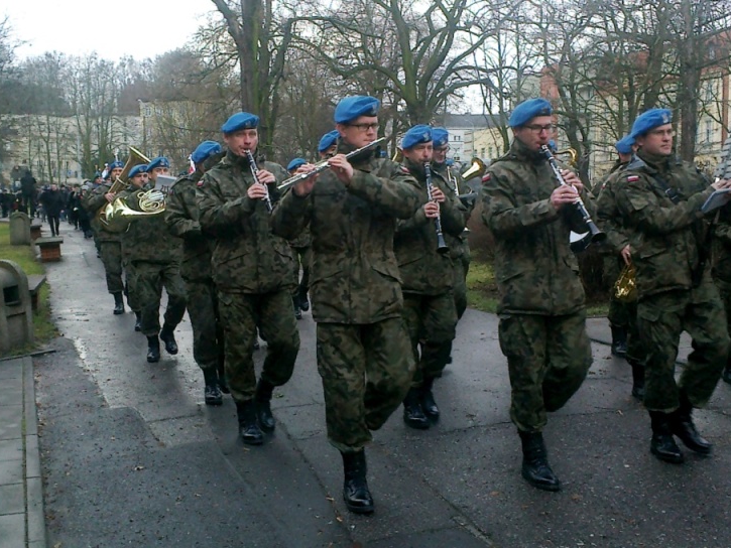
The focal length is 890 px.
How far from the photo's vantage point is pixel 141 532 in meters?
4.40

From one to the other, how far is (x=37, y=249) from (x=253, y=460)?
65.4 ft

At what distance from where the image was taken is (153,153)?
59.3m

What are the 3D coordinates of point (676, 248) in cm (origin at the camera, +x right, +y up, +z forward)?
(180, 15, 516)

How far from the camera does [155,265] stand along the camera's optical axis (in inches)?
354

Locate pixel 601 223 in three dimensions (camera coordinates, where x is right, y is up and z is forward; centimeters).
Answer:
(200, 43, 755)

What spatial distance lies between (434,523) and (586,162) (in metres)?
10.6

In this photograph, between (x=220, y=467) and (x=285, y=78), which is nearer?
(x=220, y=467)

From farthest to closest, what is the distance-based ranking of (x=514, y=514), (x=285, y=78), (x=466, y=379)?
(x=285, y=78) > (x=466, y=379) > (x=514, y=514)

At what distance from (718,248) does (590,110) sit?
8.80 meters

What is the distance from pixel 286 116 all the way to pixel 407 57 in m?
13.4

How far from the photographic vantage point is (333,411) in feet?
15.3

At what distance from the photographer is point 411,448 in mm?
5650

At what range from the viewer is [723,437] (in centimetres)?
562

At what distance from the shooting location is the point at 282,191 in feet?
18.2

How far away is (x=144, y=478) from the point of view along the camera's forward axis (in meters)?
5.19

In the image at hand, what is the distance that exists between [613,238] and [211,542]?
380cm

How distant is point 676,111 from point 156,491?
968cm

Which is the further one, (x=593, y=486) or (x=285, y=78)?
(x=285, y=78)

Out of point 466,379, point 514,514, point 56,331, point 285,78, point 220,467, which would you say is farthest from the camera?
point 285,78

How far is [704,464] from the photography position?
511 cm

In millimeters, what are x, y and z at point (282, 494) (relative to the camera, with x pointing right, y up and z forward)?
(-453, -1208, 4887)

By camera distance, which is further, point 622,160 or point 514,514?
point 622,160
